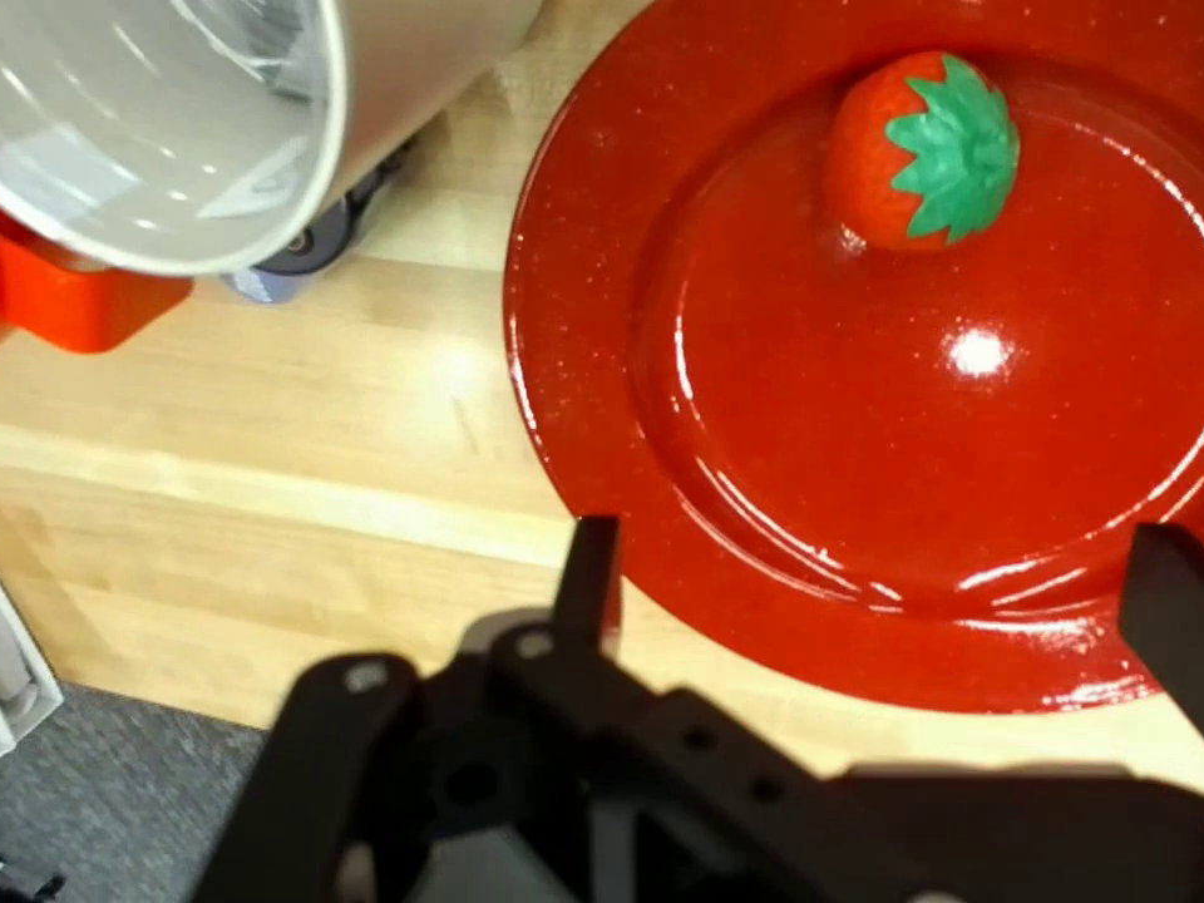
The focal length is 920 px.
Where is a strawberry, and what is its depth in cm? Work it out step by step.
Location: (921, 167)
Opposite edges: (921, 53), (921, 248)
Span in the image = 248 - 53 = 195 px
Real span ≈ 4.1 cm
Depth = focal length × real span / span in the image = 920 × 4.1 / 195 = 19.3 cm
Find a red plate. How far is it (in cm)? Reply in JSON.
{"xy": [882, 430], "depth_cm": 28.1}
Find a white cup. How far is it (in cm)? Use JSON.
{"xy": [162, 123], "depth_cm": 19.3}
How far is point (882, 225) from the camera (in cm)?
20.7
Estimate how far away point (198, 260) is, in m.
0.17
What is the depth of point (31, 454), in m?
0.42
